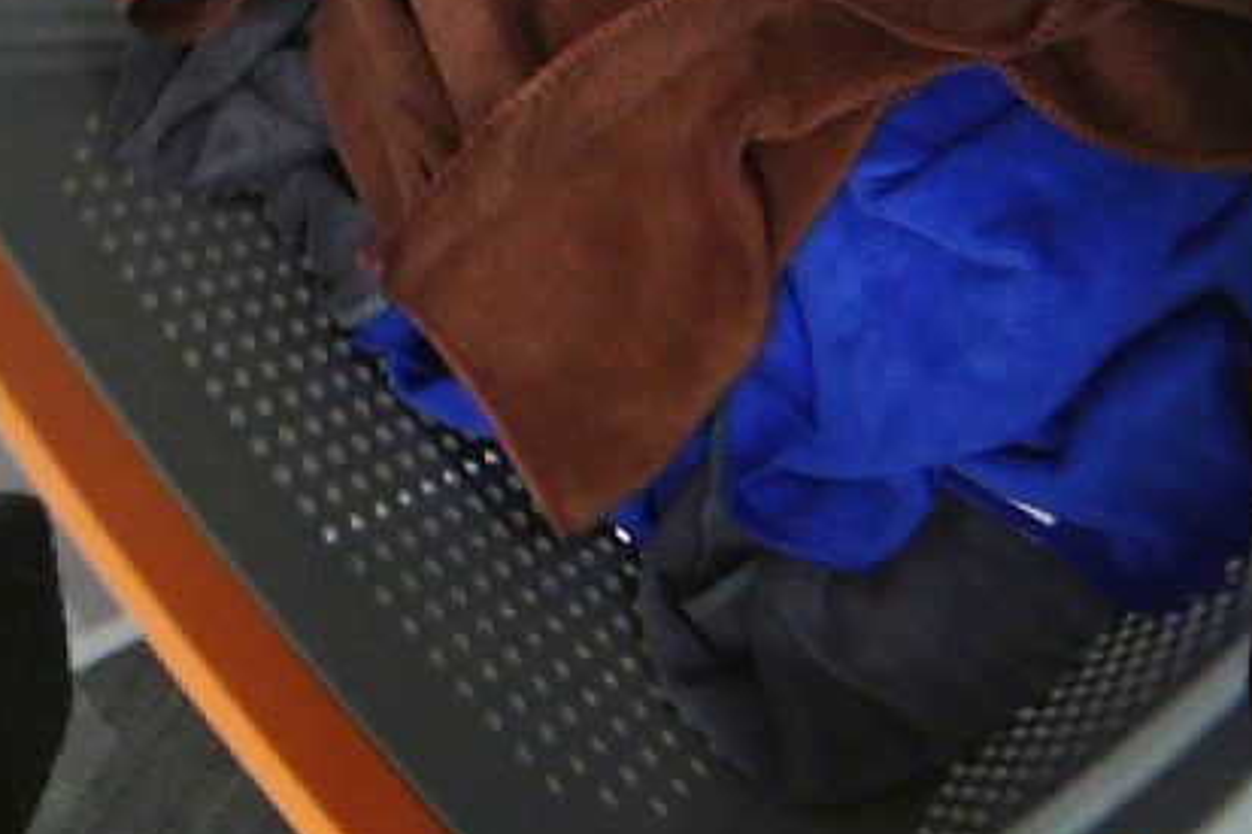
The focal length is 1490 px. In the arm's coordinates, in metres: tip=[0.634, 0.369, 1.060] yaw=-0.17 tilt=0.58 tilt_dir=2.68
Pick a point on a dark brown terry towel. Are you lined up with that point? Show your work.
Dark brown terry towel: pixel (607, 59)
Where the gripper would land: (1245, 167)
Gap right in the image: about -0.116 m
Gap up in the image: about 0.021 m
Image right, in the arm's axes = (cos(yaw), sin(yaw)) = (cos(-0.17), sin(-0.17)) = (0.986, -0.169)
Image up, in the arm's axes = (-sin(yaw), cos(yaw)) = (0.169, 0.986)
Move = gap right * image right + gap up * image up = -0.116 * (0.986, -0.169) + 0.021 * (0.169, 0.986) = (-0.111, 0.040) m
New position = tip + move = (0.634, 0.369) + (-0.111, 0.040) = (0.523, 0.409) m
Distance to move = sqrt((-0.111)^2 + 0.040^2) = 0.118 m
Lined up (within 0.02 m)? 0.118 >= 0.02, so no
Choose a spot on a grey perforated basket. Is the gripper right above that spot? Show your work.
Grey perforated basket: pixel (244, 423)
Where the gripper would land: (1245, 167)
Gap right in the image: about -0.226 m
Gap up in the image: about -0.082 m
Image right, in the arm's axes = (cos(yaw), sin(yaw)) = (cos(-0.17), sin(-0.17)) = (0.986, -0.169)
Image up, in the arm's axes = (-sin(yaw), cos(yaw)) = (0.169, 0.986)
Move = gap right * image right + gap up * image up = -0.226 * (0.986, -0.169) + (-0.082) * (0.169, 0.986) = (-0.237, -0.043) m
New position = tip + move = (0.634, 0.369) + (-0.237, -0.043) = (0.397, 0.326) m
Distance to move = sqrt((-0.237)^2 + (-0.043)^2) = 0.241 m
Lined up (within 0.02 m)? 0.241 >= 0.02, so no
